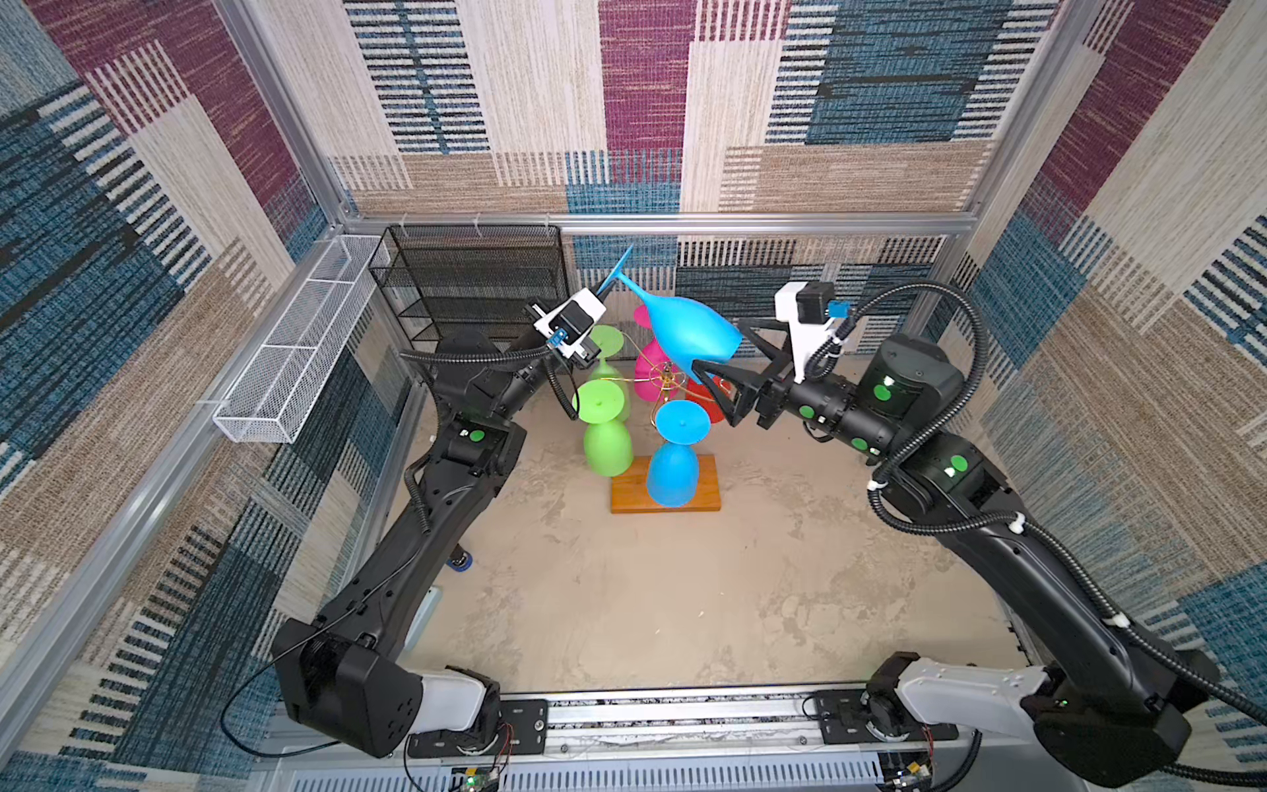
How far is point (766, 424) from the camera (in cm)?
51.7
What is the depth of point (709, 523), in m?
0.96
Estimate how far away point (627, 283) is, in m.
0.59
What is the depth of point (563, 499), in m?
0.99
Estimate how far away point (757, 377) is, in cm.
47.9
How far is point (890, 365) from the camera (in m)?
0.41
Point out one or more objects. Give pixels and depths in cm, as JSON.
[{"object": "wooden rack base", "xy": [627, 497], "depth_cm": 96.9}]
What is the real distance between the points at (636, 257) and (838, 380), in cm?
66.0
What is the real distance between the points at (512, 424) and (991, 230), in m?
0.95
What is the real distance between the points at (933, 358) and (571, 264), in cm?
79.3
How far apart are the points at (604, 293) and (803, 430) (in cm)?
27.2
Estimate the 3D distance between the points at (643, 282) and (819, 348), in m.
0.69
